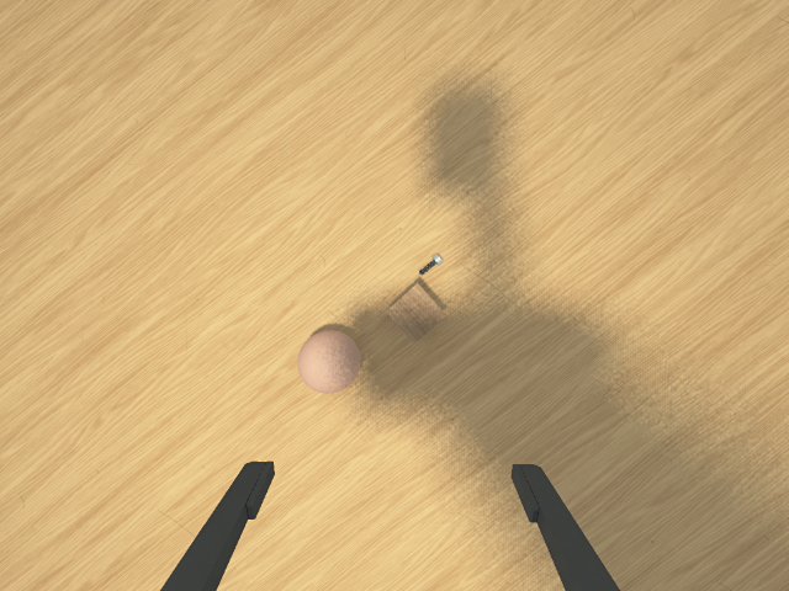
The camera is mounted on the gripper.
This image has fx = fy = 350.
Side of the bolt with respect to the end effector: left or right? right
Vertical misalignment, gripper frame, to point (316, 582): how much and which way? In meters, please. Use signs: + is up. -0.289
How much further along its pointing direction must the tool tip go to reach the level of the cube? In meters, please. 0.205
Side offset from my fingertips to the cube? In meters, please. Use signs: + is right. 0.019
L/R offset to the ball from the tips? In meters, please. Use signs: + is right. -0.055
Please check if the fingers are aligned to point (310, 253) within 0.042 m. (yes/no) No.
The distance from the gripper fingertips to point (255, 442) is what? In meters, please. 0.295
